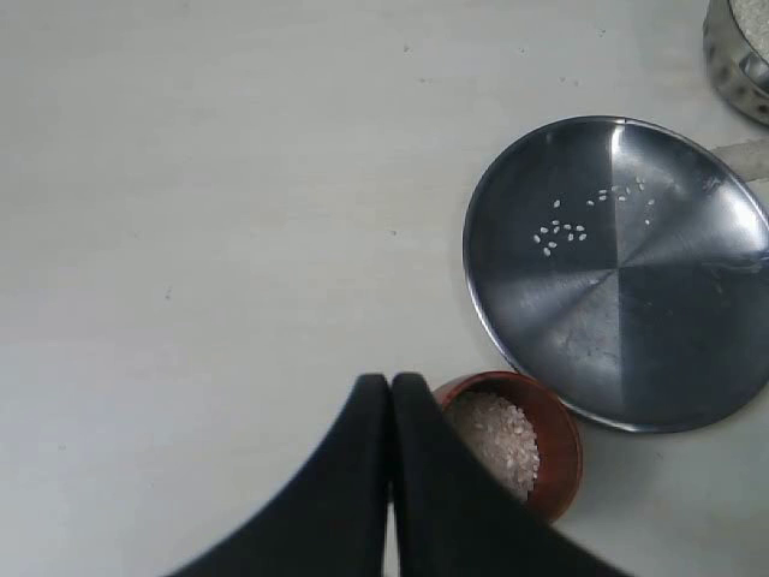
What's the planar correction from the current tool axis to the bowl seen at (738,71) in cm? -> Right: 22.7 centimeters, then up: 5.2 centimeters
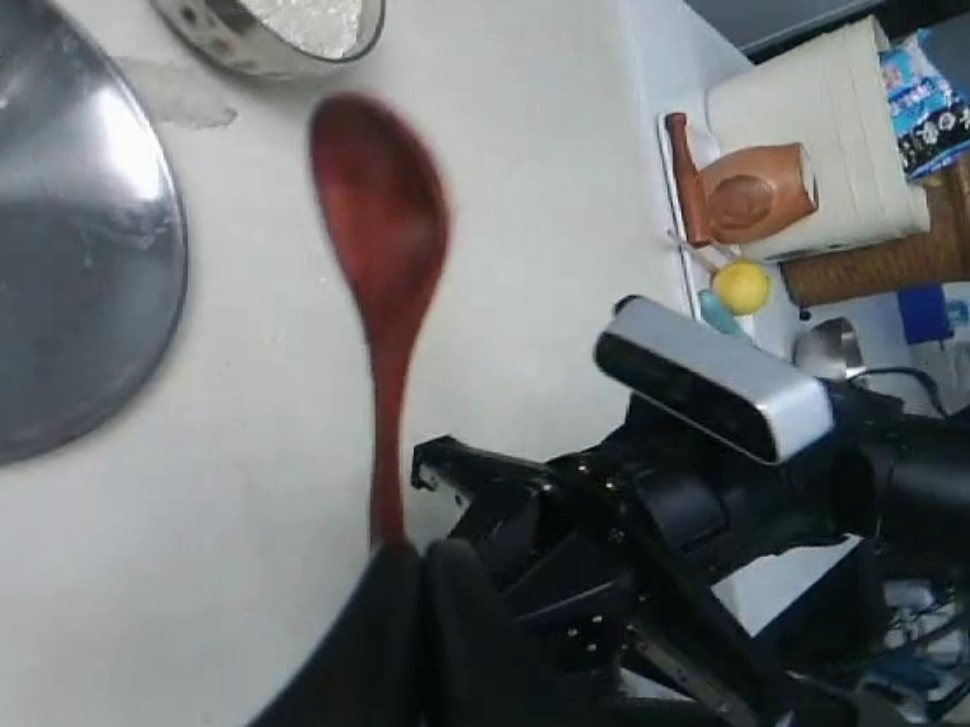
What's the planar correction from the current tool axis to the bowl seen at (226,30) in cm? -> Left: 8.3 centimeters, then up: 8.2 centimeters
